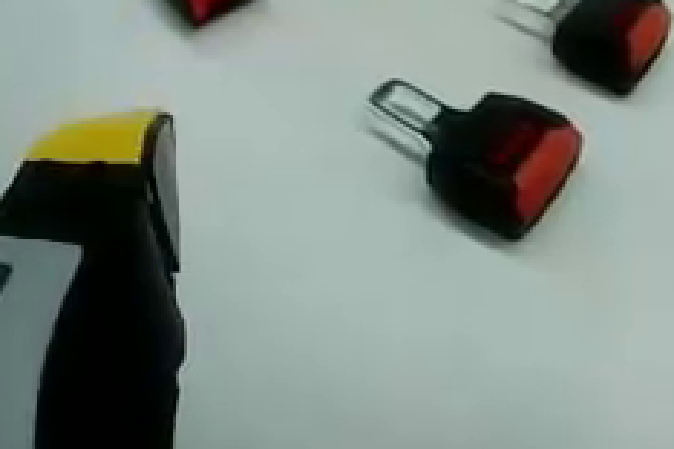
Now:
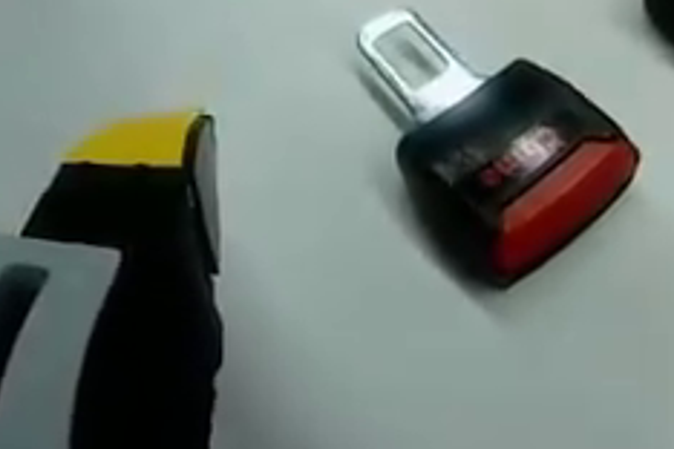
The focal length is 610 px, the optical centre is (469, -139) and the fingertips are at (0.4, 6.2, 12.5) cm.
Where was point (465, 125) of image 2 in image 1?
[473, 130]
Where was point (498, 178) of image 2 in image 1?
[506, 157]
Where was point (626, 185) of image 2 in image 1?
[577, 158]
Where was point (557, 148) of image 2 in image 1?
[537, 134]
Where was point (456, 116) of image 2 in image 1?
[464, 128]
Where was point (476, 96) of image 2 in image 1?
[472, 115]
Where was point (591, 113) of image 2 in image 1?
[549, 113]
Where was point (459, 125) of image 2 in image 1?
[469, 131]
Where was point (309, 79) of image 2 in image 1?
[334, 141]
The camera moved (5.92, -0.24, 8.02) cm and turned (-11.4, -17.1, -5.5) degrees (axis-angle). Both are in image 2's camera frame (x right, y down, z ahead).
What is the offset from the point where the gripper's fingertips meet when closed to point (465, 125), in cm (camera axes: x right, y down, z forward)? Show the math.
Same point in image 1: (473, 130)
Lens distortion: significant, but it mostly cancels in the depth
With the camera's turn undone = (473, 130) rotated by (11.4, 17.1, 5.5) degrees = (635, 10)
Shift in x = 635 - 465 = 170 px
Pixels from centre = 635 - 469 = 166 px
Depth = (focal length · move right - pixels from centre · move ahead) / shift = (610 · 5.92 - 166 · 8.02) / 170 = (3611.2 - 1331.32) / 170 = 2279.88 / 170 = 13.4 cm
Right of the camera ≈ -0.1 cm
Down from the camera ≈ 6.2 cm
Offset = (right, down, depth) - fingertips = (-0.1, 6.2, 13.4) - (0.4, 6.2, 12.5) = (-0.5, 0.0, 0.9) cm
Between the fingers? maybe
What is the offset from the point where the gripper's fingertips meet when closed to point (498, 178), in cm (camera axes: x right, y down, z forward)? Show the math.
Same point in image 1: (506, 157)
Lens distortion: significant, but it mostly cancels in the depth
With the camera's turn undone = (506, 157) rotated by (11.4, 17.1, 5.5) degrees = (665, 41)
Shift in x = 665 - 498 = 167 px
Pixels from centre = 665 - 469 = 196 px
Depth = (focal length · move right - pixels from centre · move ahead) / shift = (610 · 5.92 - 196 · 8.02) / 167 = (3611.2 - 1571.92) / 167 = 2039.28 / 167 = 12.2 cm
Right of the camera ≈ 0.6 cm
Down from the camera ≈ 7.0 cm
Offset = (right, down, depth) - fingertips = (0.6, 7.0, 12.2) - (0.4, 6.2, 12.5) = (0.2, 0.8, -0.3) cm
Between the fingers? yes
